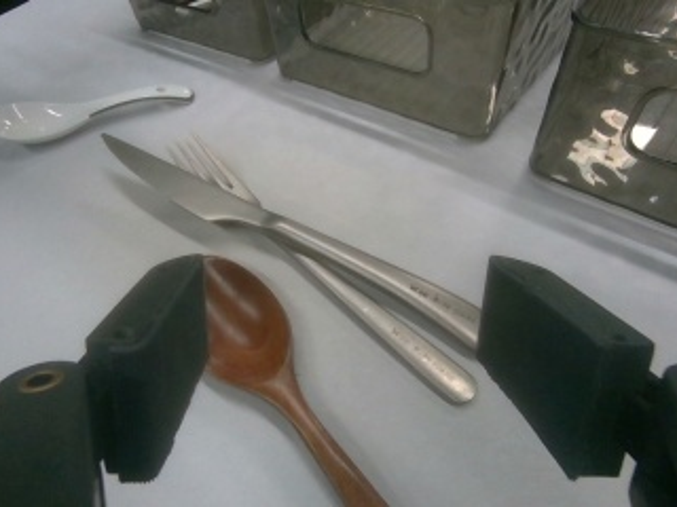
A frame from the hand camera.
Question: Estimate the distance between the camera and the spot at pixel (x=610, y=448).
Answer: Depth: 7.3 cm.

Question: Which is farther away in this picture, the spot at pixel (x=474, y=138) or the spot at pixel (x=301, y=248)?
Answer: That's the spot at pixel (x=474, y=138).

Question: how far away is the spot at pixel (x=111, y=123) from the camera in this shot
Answer: Maybe 30.1 cm.

Question: what depth is the spot at pixel (x=252, y=415) at
Answer: 17.5 cm.

Question: From where this photo was taken, how far away is the spot at pixel (x=534, y=64)?
Answer: Roughly 26.2 cm from the viewpoint.

Question: distance from camera to the spot at pixel (x=58, y=284)?
Answer: 22.2 cm from the camera.

Question: how far is it the spot at pixel (x=474, y=138) to the spot at pixel (x=534, y=64)
Answer: Estimated: 5.4 cm.

Question: How far is the spot at pixel (x=111, y=123) located from the spot at pixel (x=58, y=284)?
Answer: They're about 13.2 cm apart.

